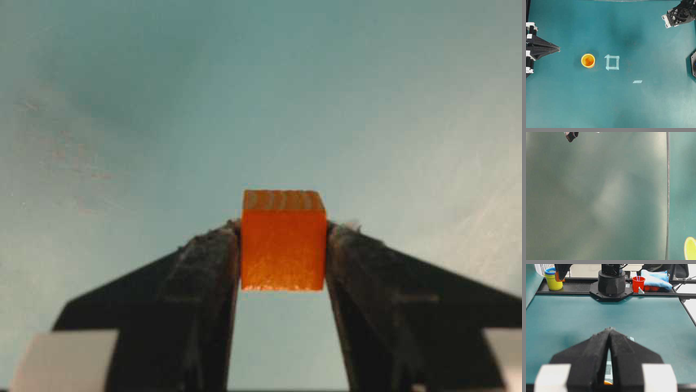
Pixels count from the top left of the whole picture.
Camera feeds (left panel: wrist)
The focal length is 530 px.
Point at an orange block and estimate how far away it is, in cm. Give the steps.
Position in the image: (283, 242)
Opposite edges: (284, 190), (284, 290)
Size in pixels = 290 - 190 = 100 px
True size ≈ 2.9 cm
Depth = focal length · true size / size in pixels = 530 · 2.9 / 100 = 15.4 cm
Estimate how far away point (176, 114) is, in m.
0.33
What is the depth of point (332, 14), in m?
0.31
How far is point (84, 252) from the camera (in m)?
0.35
